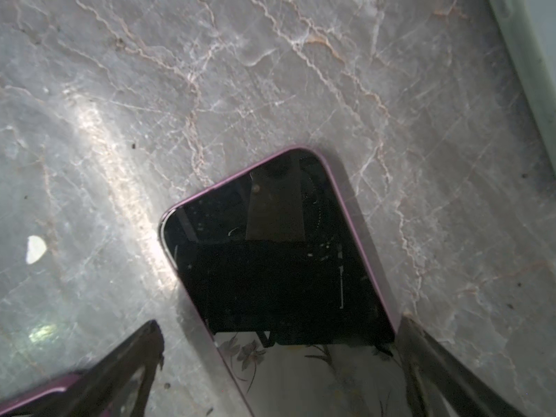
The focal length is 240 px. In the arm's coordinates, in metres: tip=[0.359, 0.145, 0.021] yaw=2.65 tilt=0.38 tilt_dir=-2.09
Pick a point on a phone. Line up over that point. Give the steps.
Phone: at (270, 260)
Going straight down, the gripper lands at: (274, 317)
Error right in the image ~ -0.002 m
Error up in the image ~ 0.025 m
Image right, in the arm's axes = (cos(yaw), sin(yaw)) = (cos(2.65), sin(2.65)) = (-0.882, 0.472)
Image up, in the arm's axes = (-sin(yaw), cos(yaw)) = (-0.472, -0.882)
Move = error right * image right + error up * image up = -0.002 * (-0.882, 0.472) + 0.025 * (-0.472, -0.882) = (-0.010, -0.023) m
Goal = tip + move = (0.359, 0.145) + (-0.010, -0.023) = (0.349, 0.122) m
Length of the move = sqrt((-0.010)**2 + (-0.023)**2) = 0.025 m
Lined up before moving (within 0.02 m)? 0.025 >= 0.02, so no
